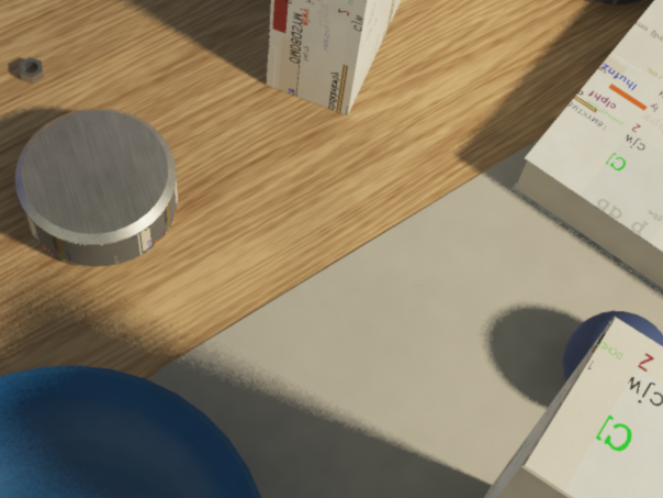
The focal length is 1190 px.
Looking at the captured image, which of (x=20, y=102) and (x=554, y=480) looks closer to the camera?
(x=554, y=480)

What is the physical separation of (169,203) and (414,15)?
0.705 ft

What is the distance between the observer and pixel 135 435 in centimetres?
59.0

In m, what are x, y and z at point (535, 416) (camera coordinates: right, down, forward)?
(0.109, 0.089, 0.632)

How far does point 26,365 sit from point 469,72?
317 mm

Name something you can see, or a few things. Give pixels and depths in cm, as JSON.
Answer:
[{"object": "can", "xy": [97, 187], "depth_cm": 63.5}, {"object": "nut", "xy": [29, 65], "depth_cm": 70.4}]

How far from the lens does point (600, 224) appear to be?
666mm

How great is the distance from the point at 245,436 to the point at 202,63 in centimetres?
23.6

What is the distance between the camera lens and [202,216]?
672 millimetres

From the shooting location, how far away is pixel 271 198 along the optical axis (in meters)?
0.680

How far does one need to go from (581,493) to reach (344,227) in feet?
1.019

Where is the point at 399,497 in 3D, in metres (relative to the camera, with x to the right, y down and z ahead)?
(0.035, 0.127, 0.606)

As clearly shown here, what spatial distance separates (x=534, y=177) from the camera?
674 millimetres

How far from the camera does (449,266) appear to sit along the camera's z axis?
2.192 ft

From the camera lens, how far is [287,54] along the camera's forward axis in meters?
0.680

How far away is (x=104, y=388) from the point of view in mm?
582
